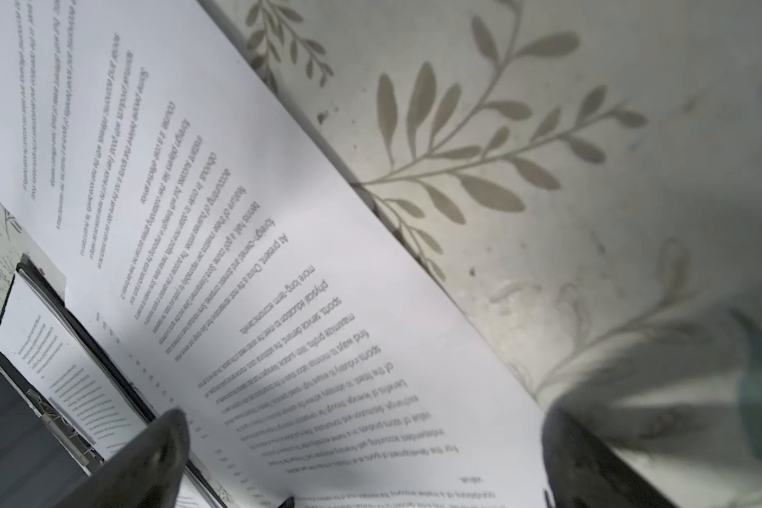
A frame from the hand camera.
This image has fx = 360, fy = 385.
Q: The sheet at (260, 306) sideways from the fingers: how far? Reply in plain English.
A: Probably 4 centimetres to the left.
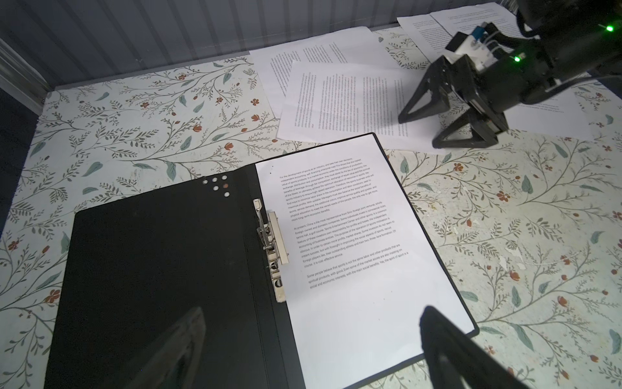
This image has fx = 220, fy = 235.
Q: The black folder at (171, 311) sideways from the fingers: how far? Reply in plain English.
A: Probably 17 centimetres to the left.
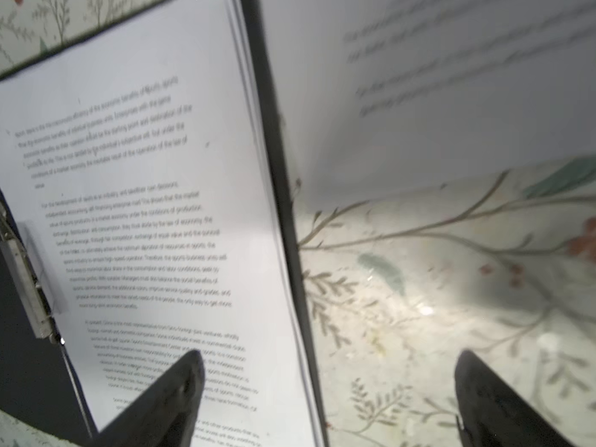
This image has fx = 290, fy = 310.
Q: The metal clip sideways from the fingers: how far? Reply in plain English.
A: Probably 23 centimetres to the left.
